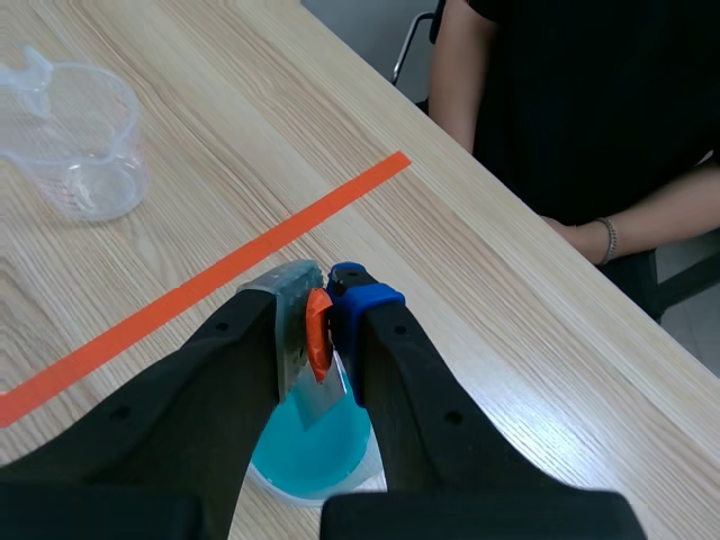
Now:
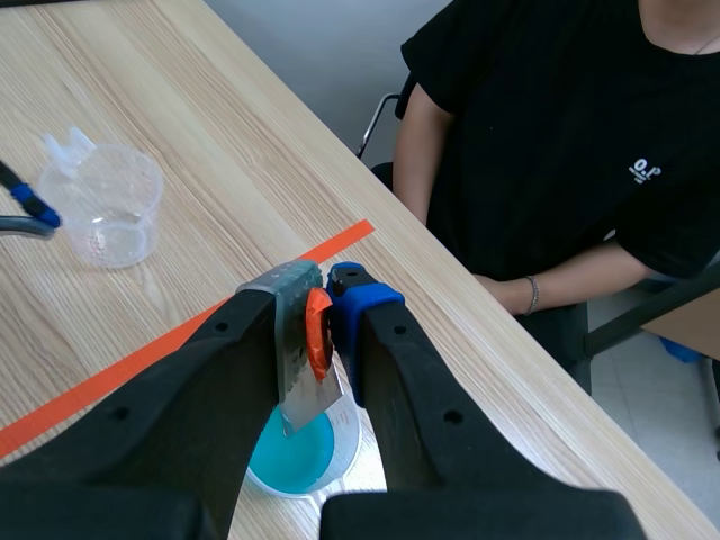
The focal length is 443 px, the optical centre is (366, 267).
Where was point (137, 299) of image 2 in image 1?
[127, 258]
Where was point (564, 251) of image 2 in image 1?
[645, 182]
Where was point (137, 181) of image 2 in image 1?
[115, 113]
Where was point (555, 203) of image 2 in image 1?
[636, 120]
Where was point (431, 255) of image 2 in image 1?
[483, 191]
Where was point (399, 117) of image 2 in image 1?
[436, 41]
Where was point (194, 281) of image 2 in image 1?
[193, 234]
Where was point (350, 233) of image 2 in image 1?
[381, 168]
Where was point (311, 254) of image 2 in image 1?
[334, 195]
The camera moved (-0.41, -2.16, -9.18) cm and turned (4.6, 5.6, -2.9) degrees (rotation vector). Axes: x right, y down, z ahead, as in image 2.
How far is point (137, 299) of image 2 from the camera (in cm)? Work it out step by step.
Same point in image 1: (127, 258)
Lens distortion: small
With the camera's turn undone = (127, 258) rotated by (-4.6, -5.6, 2.9) degrees = (68, 280)
Disparity in x = 68 - 137 = -69 px
Pixels from centre = 68 - 366 = -298 px
Depth = (focal length * move right - pixels from centre * move ahead) / disparity = (443 * (-0.41) - (-298) * (-9.18)) / (-69) = (-181.63 - 2735.64) / (-69) = -2917.27 / (-69) = 42.3 cm
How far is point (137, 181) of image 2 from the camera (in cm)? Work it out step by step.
Same point in image 1: (115, 113)
Lens distortion: small
With the camera's turn undone = (115, 113) rotated by (-4.6, -5.6, 2.9) degrees = (70, 130)
Disparity in x = 70 - 137 = -67 px
Pixels from centre = 70 - 366 = -296 px
Depth = (focal length * move right - pixels from centre * move ahead) / disparity = (443 * (-0.41) - (-296) * (-9.18)) / (-67) = (-181.63 - 2717.28) / (-67) = -2898.91 / (-67) = 43.3 cm
